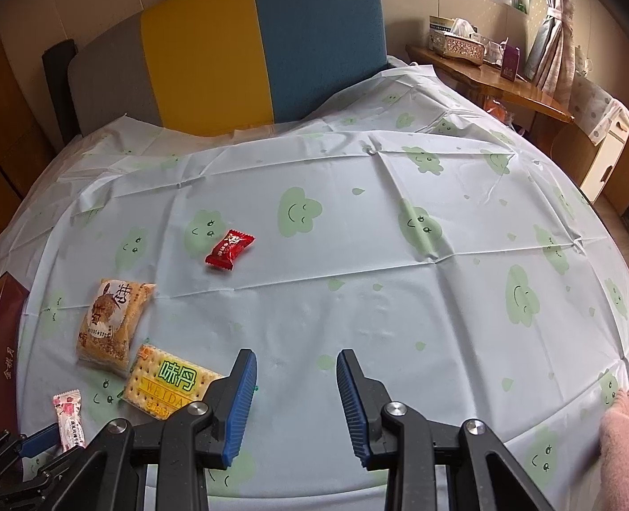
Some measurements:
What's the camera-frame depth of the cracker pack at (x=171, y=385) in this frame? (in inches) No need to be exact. Its depth is about 6 inches.
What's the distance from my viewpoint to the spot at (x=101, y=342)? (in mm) Maybe 174 millimeters.
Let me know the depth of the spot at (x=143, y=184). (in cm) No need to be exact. 33 centimeters from the camera.
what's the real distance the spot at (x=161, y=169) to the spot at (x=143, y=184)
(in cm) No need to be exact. It's about 4 centimeters.
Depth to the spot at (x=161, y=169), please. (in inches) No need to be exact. Looks like 14 inches.
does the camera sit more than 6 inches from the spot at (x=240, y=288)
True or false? True
